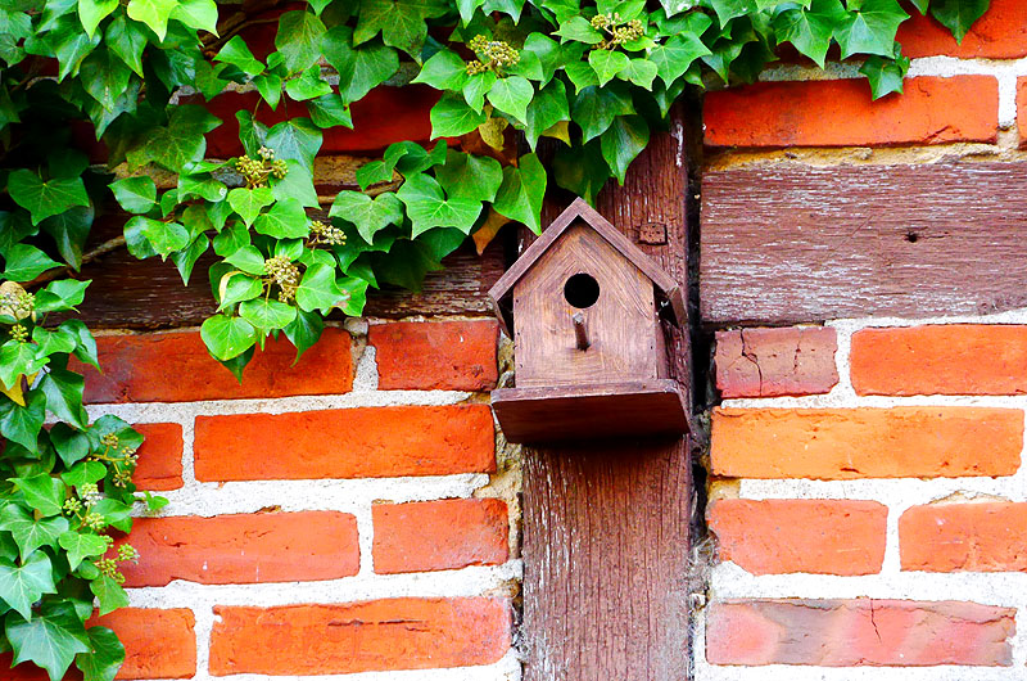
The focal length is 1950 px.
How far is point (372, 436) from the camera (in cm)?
158.0
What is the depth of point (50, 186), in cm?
159.1
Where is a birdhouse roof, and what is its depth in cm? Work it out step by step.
Position in the image: (602, 231)
Opposite edges: (525, 252), (679, 285)
Apparent size = sqrt((679 - 525)^2 + (285 - 252)^2) = 157 px
Actual size: about 11.5 cm
Depth = focal length * actual size / apparent size = 1950 * 11.5 / 157 = 142.8 cm
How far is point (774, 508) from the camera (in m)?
1.53
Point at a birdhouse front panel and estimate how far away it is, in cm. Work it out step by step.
Position in the image: (584, 316)
Opposite edges: (573, 225), (593, 383)
Apparent size = sqrt((593 - 573)^2 + (383 - 225)^2) = 159 px
Actual size: about 11.6 cm
Depth = focal length * actual size / apparent size = 1950 * 11.6 / 159 = 142.3 cm
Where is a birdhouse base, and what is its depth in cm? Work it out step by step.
Position in the image: (592, 410)
Opposite edges: (497, 415), (687, 407)
Apparent size = sqrt((687 - 497)^2 + (415 - 407)^2) = 190 px
Actual size: about 14.0 cm
Depth = focal length * actual size / apparent size = 1950 * 14.0 / 190 = 143.7 cm
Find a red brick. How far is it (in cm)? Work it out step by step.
Position in the image: (858, 632)
Opposite edges: (706, 632), (1012, 632)
Apparent size = 1012 - 706 = 306 px
Actual size: about 23.7 cm
Depth = focal length * actual size / apparent size = 1950 * 23.7 / 306 = 151.0 cm
